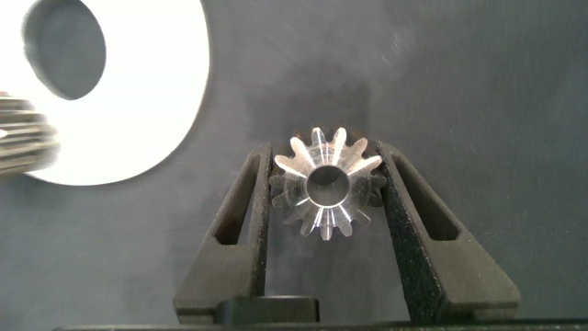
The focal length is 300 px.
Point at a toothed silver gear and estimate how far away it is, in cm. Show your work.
Position in the image: (327, 182)
Edges: (316, 227), (339, 128)
Size in pixels = √((339 - 316)² + (227 - 128)²) = 102 px
Physical size ≈ 3.6 cm
Distance = focal length · physical size / size in pixels = 300 · 3.6 / 102 = 10.6 cm
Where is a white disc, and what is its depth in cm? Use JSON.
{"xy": [123, 127], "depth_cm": 15.0}
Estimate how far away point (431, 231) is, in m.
0.089
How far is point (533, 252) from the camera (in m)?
0.156
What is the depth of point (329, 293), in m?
0.170
